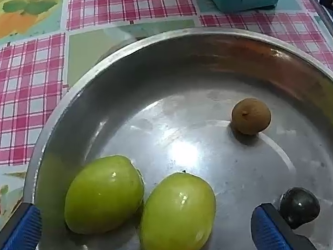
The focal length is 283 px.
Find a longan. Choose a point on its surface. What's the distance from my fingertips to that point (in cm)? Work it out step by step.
Where the fingertips would meet: at (146, 206), depth ≈ 12.9 cm
Longan: at (250, 115), depth ≈ 17.1 cm
Ahead = object depth - fingertip depth = 17.1 - 12.9 = 4.2 cm
Right of the fingertips ≈ 6.6 cm
Down from the fingertips ≈ -4.5 cm
Total distance = √(ahead² + right² + down²) = √(4.2² + 6.6² + (-4.5)²) = 9.0 cm
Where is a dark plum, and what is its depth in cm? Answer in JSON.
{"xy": [300, 202], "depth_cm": 14.4}
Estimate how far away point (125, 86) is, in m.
0.192
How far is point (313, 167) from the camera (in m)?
0.171
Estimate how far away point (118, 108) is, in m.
0.194
